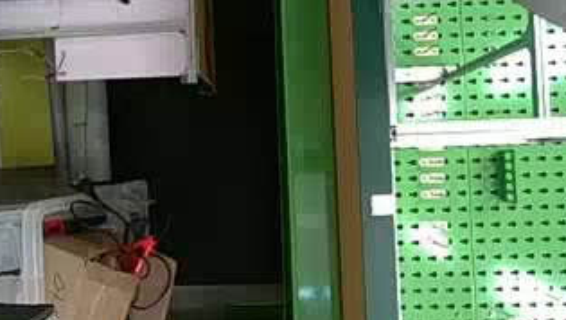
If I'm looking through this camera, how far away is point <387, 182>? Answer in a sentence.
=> Point <387, 182> appears at a camera distance of 366 mm.
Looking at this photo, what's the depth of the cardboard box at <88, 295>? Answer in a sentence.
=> From the lens, the cardboard box at <88, 295> is about 656 mm away.
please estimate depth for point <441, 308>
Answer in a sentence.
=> In camera coordinates, point <441, 308> has a depth of 1258 mm.
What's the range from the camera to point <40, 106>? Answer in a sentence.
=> The distance from the camera to point <40, 106> comes out to 1056 mm.
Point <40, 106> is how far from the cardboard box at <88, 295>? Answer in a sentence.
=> A straight line from the cardboard box at <88, 295> to point <40, 106> would be 664 mm long.
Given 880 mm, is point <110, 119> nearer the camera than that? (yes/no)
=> no
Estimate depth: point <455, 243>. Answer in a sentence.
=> From where the picture was taken, point <455, 243> is about 1256 mm away.
